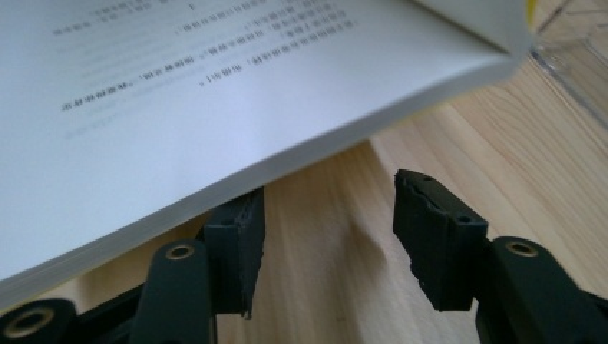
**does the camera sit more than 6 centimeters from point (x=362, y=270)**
Yes

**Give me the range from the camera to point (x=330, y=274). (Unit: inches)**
4.2

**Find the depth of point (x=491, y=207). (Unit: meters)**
0.130

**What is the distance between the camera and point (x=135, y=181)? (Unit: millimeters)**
65

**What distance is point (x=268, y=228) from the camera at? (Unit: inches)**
4.4

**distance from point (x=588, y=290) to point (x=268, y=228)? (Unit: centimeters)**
12.4

